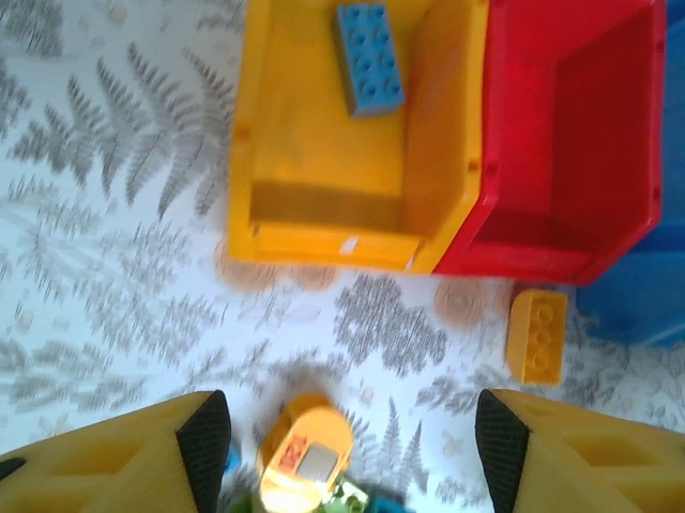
Need the left-right offset of the blue brick at pixel 369,59 wrt the fingertips. Measure in centimeters. Answer in JSON. Use signs: + is right. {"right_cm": 1.2}
To get my fingers lined up with the red bin at pixel 567,118, which way and how far do I move sideways? Measure in centimeters. Answer in JSON. Positive means right. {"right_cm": 15.8}
Is the yellow bin at pixel 310,150 left or right of the gripper, and by how much? Measure in centimeters. Answer in JSON. Positive means right. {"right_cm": -2.5}
Range to the orange brick at pixel 538,335? Measure in centimeters. Answer in JSON. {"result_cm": 28.9}
Identify whether the orange brick at pixel 538,335 is left or right of the gripper in the image. Answer in JSON. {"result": "right"}
Distance the end effector must still advance to come level with the yellow bin at pixel 310,150? Measure in centimeters. Answer in JSON. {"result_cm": 19.7}
Along the approach direction, how far is the red bin at pixel 567,118 past the fingertips? Measure in centimeters. Answer in JSON. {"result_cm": 24.4}
